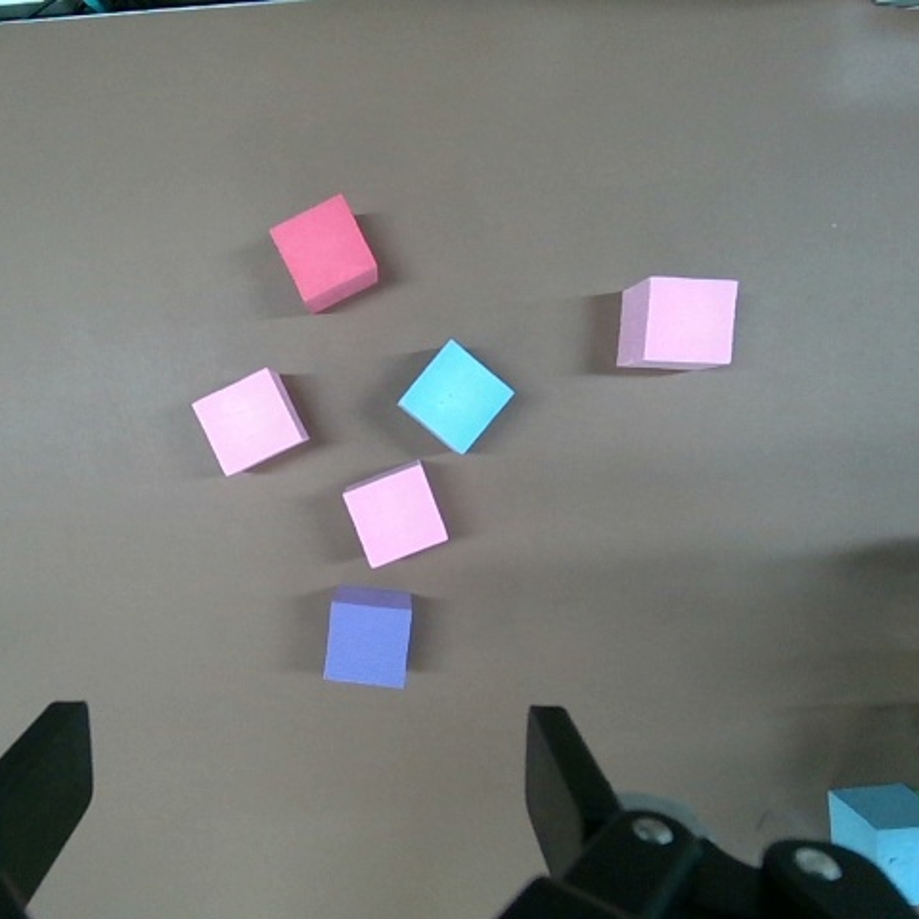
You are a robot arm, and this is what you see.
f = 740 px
**Need the vertical delta between the gripper's pointing axis and the pink block seen at (330, 259) in end-effector coordinates. Report lengths in millimetres. Say it as you would aloud.**
one hundred eighty millimetres up

**Ignoring left-right and up-down, how far ahead of the fingers along the approach axis is the pink cube seen at (393, 508), in millimetres? Say it as you would aloud.**
three hundred eighty-six millimetres

**For alignment with the pink cube seen at (393, 508), what lateral step should the arm take, in millimetres? Say it as you would aloud.**
thirty-eight millimetres right

**Camera distance of the pink block seen at (330, 259), in millimetres? Say it as you would aloud.**
five hundred thirty-nine millimetres

